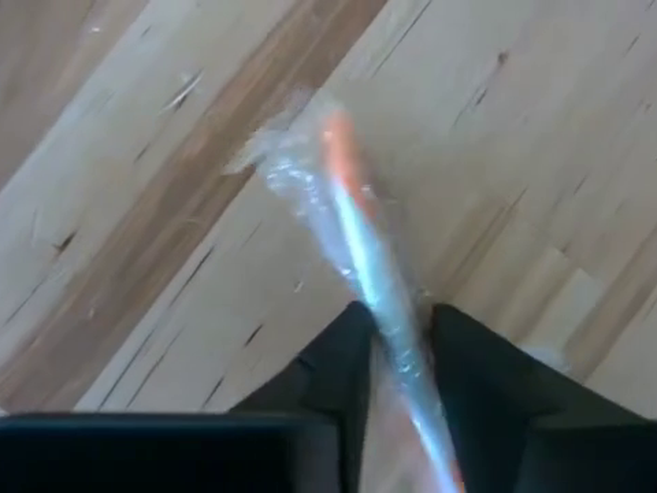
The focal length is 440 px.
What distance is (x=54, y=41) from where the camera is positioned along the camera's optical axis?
103 millimetres

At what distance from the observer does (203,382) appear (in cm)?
10.7

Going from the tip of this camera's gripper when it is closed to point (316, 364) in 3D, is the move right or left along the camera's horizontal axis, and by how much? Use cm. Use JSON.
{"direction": "left", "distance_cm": 1.9}

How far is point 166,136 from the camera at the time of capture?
104 millimetres

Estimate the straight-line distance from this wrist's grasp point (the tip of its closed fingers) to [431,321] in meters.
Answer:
0.010

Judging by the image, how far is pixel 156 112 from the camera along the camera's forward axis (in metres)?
0.104

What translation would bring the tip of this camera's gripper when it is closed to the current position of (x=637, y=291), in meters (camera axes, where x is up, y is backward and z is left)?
(0.008, 0.000, -0.063)

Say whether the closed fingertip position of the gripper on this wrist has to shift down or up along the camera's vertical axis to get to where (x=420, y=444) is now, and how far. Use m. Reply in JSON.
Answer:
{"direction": "down", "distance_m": 0.025}

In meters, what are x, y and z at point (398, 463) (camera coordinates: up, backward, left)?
(-0.051, -0.102, -0.017)

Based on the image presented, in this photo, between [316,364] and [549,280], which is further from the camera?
[549,280]

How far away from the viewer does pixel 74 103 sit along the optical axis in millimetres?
104

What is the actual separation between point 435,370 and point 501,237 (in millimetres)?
37

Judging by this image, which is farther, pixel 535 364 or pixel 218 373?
pixel 218 373

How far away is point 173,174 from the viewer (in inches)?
4.13

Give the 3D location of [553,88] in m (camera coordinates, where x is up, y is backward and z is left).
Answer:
(0.039, -0.106, -0.056)

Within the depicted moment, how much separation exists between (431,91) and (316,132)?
0.098 feet

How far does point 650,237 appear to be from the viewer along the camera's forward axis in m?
0.108

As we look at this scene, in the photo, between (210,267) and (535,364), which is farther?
(210,267)

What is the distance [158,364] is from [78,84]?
67 mm

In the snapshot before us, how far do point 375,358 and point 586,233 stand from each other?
0.204 ft

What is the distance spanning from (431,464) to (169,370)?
0.214ft

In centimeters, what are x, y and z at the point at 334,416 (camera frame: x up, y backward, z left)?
(-2.3, -5.8, -0.1)

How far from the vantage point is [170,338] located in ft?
0.349

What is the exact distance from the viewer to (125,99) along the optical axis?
10.4 cm

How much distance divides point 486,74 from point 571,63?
0.073 feet
